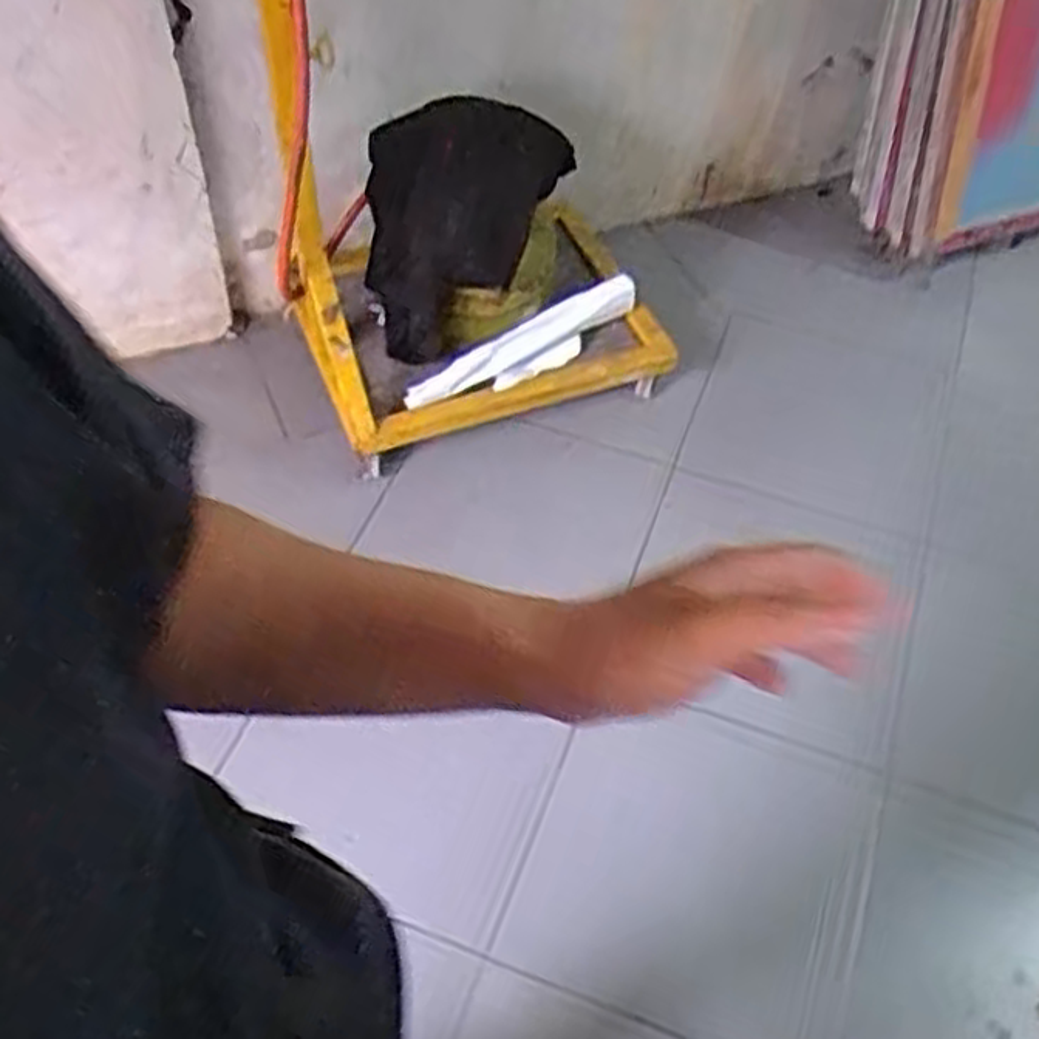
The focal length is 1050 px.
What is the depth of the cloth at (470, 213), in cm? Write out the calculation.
Endpoints: (437, 98), (437, 361)
True span ≈ 40.5 cm
Span in the image = 361 - 98 = 263 px
Distance from the camera = focal length * true span / span in the image = 1050 * 40.5 / 263 = 161.7 cm
